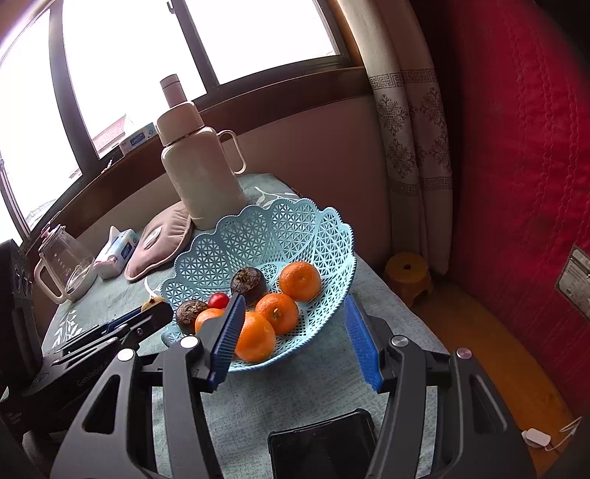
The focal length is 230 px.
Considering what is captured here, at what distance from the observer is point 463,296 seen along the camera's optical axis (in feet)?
2.633

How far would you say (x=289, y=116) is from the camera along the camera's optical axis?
0.627 metres

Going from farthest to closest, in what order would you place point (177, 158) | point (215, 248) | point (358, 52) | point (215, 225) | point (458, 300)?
1. point (458, 300)
2. point (358, 52)
3. point (215, 225)
4. point (177, 158)
5. point (215, 248)

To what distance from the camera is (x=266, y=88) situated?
22.00 inches

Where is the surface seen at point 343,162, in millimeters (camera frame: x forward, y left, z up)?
(764, -181, 284)

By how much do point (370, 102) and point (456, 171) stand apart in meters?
0.421

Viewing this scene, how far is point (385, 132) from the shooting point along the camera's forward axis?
701 millimetres

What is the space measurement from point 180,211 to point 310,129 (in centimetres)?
47.8

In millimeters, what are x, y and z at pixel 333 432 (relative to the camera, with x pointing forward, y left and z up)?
(109, -27, -126)

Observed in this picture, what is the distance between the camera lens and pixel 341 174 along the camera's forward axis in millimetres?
782

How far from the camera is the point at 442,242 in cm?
80.8

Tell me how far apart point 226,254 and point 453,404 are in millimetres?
291

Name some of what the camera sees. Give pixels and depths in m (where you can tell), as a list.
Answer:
- brown fruit (151, 302): 0.160 m
- dark phone (325, 445)
- glass kettle (66, 265)

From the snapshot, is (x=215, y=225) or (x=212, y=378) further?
(x=215, y=225)

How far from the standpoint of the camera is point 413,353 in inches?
2.62

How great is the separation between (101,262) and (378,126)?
0.990 metres

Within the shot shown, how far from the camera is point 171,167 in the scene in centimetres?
36.0
